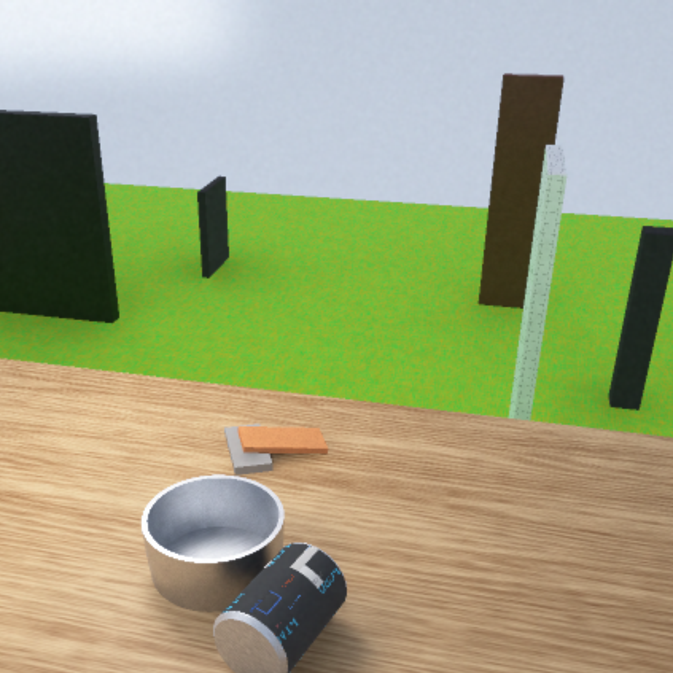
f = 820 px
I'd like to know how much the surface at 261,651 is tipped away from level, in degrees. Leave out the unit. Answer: 90
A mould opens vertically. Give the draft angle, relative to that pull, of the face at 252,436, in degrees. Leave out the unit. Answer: 82
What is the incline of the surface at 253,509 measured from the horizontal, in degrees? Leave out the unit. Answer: 87
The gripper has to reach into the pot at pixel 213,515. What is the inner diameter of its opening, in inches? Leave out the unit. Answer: 5
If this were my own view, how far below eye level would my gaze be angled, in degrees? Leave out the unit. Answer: 25
